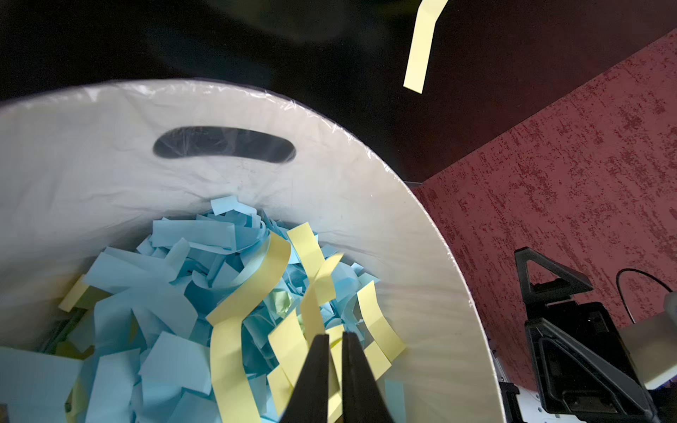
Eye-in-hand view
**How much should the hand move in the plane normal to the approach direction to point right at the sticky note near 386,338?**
45 millimetres right, then 104 millimetres down

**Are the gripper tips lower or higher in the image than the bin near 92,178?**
lower

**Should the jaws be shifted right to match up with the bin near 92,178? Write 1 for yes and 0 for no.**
0

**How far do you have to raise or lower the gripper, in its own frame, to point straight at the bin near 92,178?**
50 millimetres up

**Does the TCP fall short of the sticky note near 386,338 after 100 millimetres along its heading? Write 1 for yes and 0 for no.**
0

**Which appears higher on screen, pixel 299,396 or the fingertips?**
the fingertips

